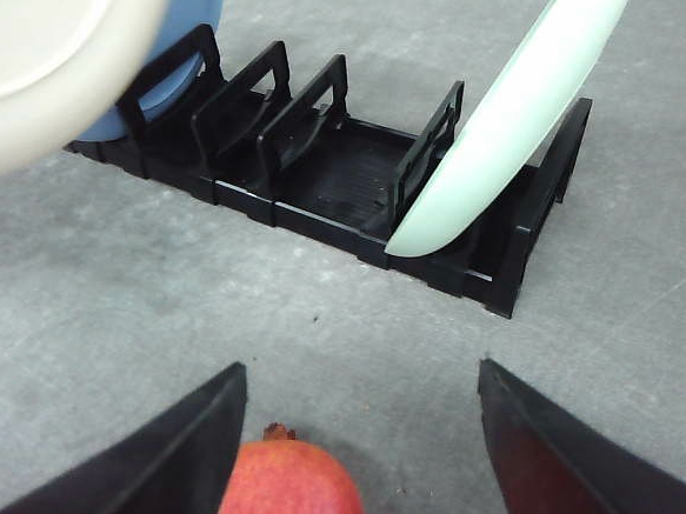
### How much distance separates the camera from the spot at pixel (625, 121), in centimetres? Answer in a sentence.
Seen from the camera, the spot at pixel (625, 121) lies at a depth of 41.6 cm.

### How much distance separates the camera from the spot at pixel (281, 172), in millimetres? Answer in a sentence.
The distance between the lens and the spot at pixel (281, 172) is 380 mm.

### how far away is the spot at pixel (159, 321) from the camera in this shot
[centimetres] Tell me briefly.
The spot at pixel (159, 321) sits 34.3 cm from the camera.

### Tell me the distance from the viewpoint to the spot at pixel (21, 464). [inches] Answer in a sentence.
The distance between the lens and the spot at pixel (21, 464) is 11.6 in.

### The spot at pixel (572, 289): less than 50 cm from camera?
yep

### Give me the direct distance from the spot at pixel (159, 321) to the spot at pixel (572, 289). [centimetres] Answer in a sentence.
A string stretched from the spot at pixel (159, 321) to the spot at pixel (572, 289) would measure 25.9 cm.

